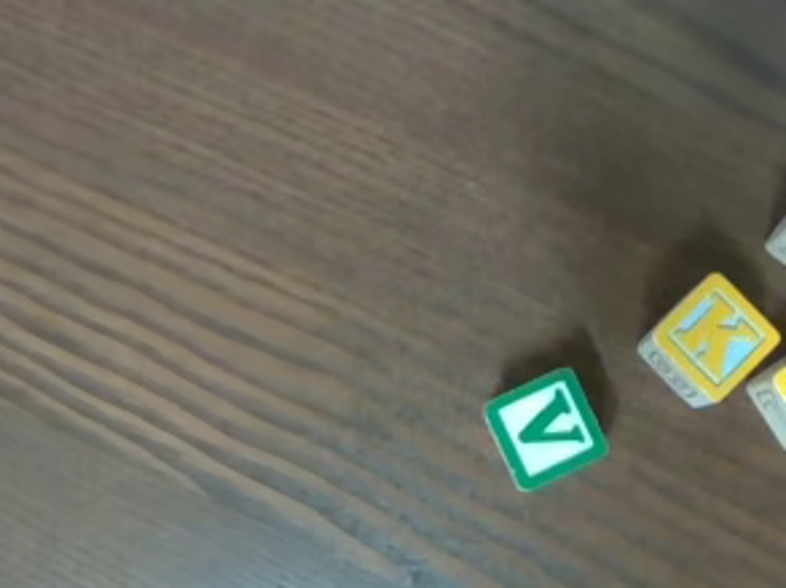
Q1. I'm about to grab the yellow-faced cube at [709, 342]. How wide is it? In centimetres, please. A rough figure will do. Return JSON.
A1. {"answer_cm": 3}

